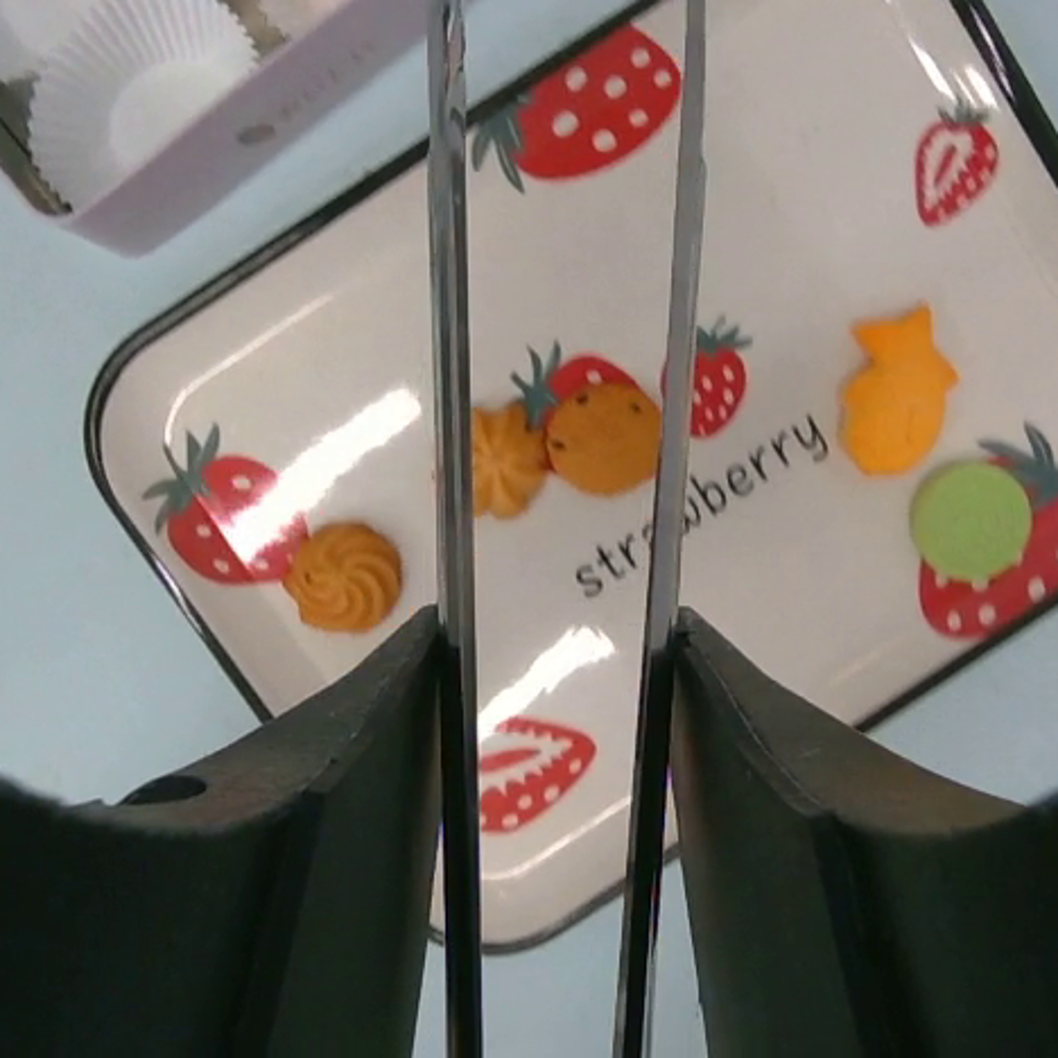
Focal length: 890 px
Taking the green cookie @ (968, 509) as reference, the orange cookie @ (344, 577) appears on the left side in the photo.
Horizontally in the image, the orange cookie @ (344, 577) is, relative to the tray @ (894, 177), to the left.
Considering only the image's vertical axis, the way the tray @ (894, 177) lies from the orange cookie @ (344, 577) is up.
